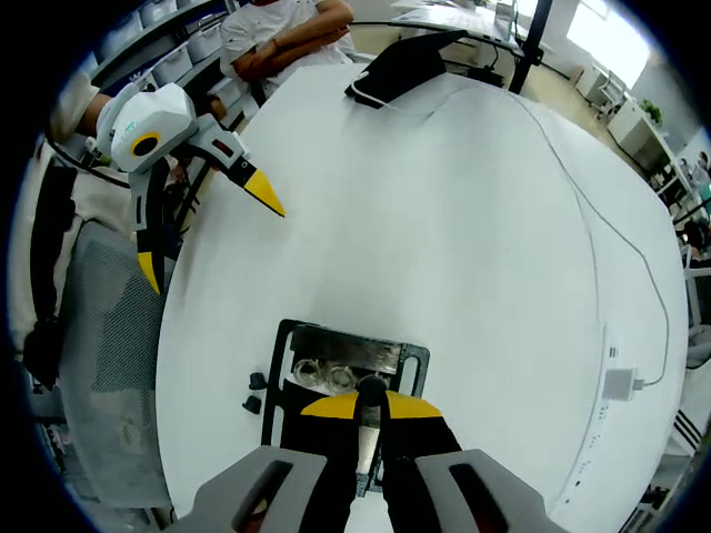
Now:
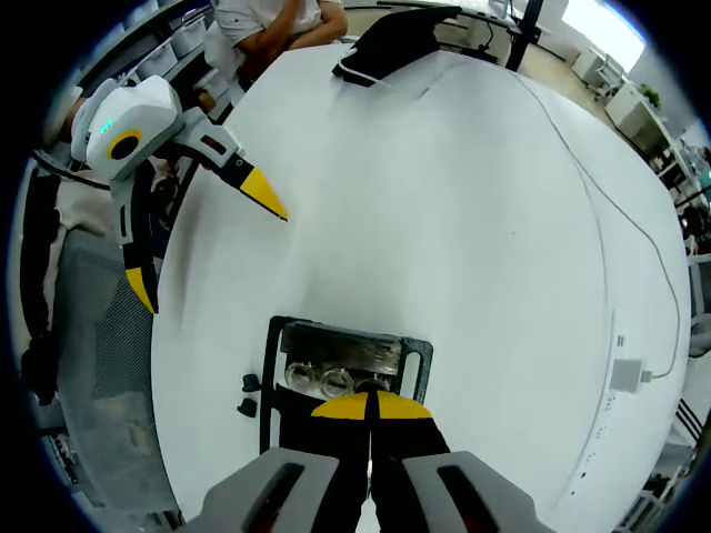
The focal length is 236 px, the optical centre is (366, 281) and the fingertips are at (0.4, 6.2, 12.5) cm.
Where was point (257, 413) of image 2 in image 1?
[261, 411]
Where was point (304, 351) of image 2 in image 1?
[312, 350]
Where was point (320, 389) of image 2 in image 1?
[325, 385]
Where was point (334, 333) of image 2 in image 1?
[339, 334]
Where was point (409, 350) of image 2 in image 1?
[407, 355]
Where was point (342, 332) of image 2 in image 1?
[346, 334]
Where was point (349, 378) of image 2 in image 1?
[352, 375]
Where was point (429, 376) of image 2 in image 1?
[425, 379]
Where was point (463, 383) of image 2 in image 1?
[458, 387]
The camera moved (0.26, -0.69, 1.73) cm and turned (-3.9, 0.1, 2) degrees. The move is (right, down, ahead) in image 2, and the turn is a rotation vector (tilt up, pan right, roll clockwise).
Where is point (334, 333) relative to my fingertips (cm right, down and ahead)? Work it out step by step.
Same point in image 1: (339, 334)
Lens distortion: small
Without the rotation = (339, 334) rotated by (3.9, -0.1, -2) degrees = (340, 318)
Shift in y = 318 - 333 = -15 px
Pixels from centre = 318 - 281 = 37 px
Depth = (focal length × move down - pixels from centre × move ahead) / shift = (236 × (-0.69) - 37 × 1.73) / (-15) = (-162.84 - 64.01) / (-15) = -226.85 / (-15) = 15.1 cm
Right of the camera = (x - centre x) × depth / focal length = (334 - 366) × 15.1 / 236 = -2.0 cm
Down from the camera = (y - centre y) × depth / focal length = (333 - 281) × 15.1 / 236 = 3.3 cm
From the fingertips = (right, down, depth) - fingertips = (-2.0, 3.3, 15.1) - (0.4, 6.2, 12.5) = (-2.4, -2.9, 2.6) cm
If I closed now, would that point be between the fingertips? no
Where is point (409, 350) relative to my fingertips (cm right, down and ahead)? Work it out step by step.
Same point in image 1: (407, 355)
Lens distortion: small
Without the rotation = (407, 355) rotated by (3.9, -0.1, -2) degrees = (408, 336)
Shift in y = 336 - 350 = -14 px
Pixels from centre = 336 - 281 = 55 px
Depth = (focal length × move down - pixels from centre × move ahead) / shift = (236 × (-0.69) - 55 × 1.73) / (-14) = (-162.84 - 95.15) / (-14) = -257.99 / (-14) = 18.4 cm
Right of the camera ≈ 3.5 cm
Down from the camera ≈ 5.6 cm
From the fingertips = (right, down, depth) - fingertips = (3.5, 5.6, 18.4) - (0.4, 6.2, 12.5) = (3.1, -0.6, 5.9) cm
If I closed now, would that point be between the fingertips? no
